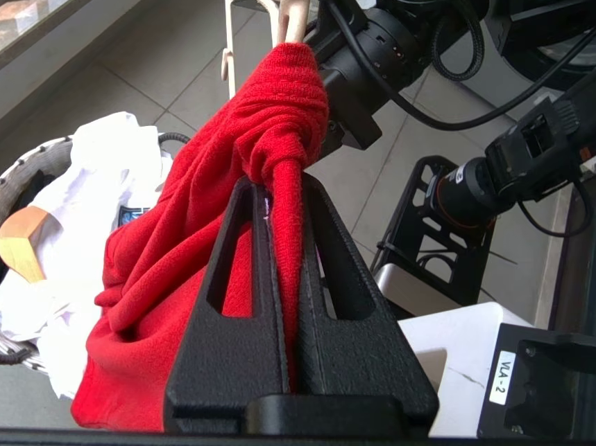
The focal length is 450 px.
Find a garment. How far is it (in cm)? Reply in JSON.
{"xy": [46, 313], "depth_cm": 64.4}
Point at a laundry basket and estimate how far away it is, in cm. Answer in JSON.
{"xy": [46, 159], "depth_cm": 74.4}
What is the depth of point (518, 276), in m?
1.381
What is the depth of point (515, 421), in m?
0.304
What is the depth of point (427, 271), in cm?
62.9
